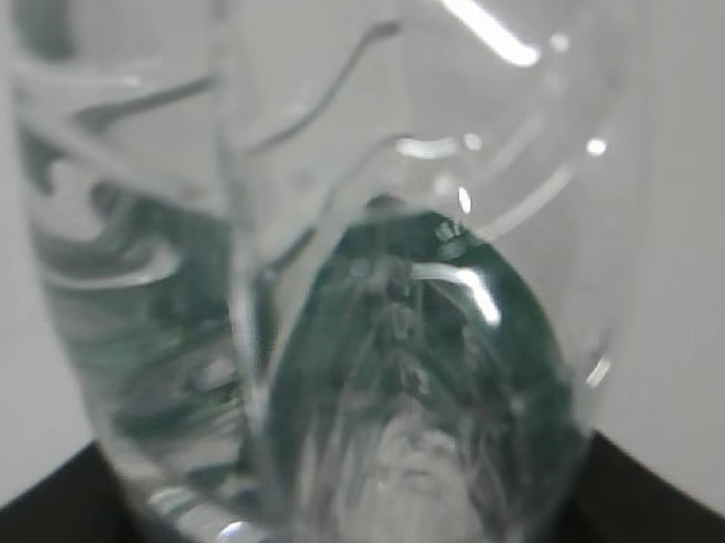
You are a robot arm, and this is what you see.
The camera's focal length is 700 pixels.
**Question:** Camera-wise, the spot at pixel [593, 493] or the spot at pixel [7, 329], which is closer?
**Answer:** The spot at pixel [593, 493].

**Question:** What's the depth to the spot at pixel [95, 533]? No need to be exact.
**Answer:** The spot at pixel [95, 533] sits about 0.07 m away.

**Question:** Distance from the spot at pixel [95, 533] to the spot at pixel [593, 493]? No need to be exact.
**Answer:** Around 0.05 m.

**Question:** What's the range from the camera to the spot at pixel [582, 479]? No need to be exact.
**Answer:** That's 0.08 m.

